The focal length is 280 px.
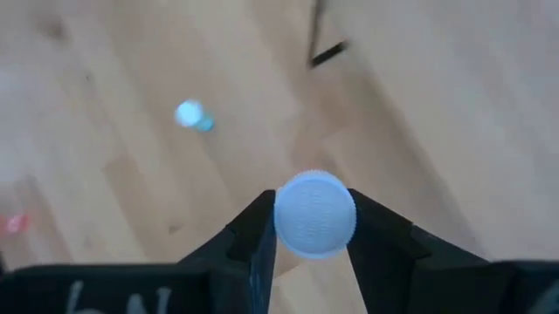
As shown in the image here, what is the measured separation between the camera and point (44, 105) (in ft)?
1.331

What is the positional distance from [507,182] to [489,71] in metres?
0.087

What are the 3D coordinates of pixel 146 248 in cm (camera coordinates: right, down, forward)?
(-17.9, 12.3, 37.7)

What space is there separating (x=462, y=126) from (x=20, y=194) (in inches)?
21.53

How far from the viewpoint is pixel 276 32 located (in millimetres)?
387

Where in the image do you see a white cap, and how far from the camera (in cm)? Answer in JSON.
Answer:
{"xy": [315, 214], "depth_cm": 8.9}

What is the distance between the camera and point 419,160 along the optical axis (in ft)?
1.180

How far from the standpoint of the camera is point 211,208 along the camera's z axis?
1.230 ft

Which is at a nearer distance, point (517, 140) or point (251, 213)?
point (251, 213)

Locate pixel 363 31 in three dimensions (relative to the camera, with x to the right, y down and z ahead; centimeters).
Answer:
(6.8, -10.1, 22.8)

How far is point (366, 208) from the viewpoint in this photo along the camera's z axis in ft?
0.281

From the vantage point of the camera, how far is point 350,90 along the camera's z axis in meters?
0.373

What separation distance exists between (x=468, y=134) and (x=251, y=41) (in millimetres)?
289

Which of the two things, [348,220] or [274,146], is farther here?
[274,146]

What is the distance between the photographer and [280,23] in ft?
1.270

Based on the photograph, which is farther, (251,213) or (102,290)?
(251,213)

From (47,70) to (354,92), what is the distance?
44.2 cm

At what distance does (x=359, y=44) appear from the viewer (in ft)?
0.744
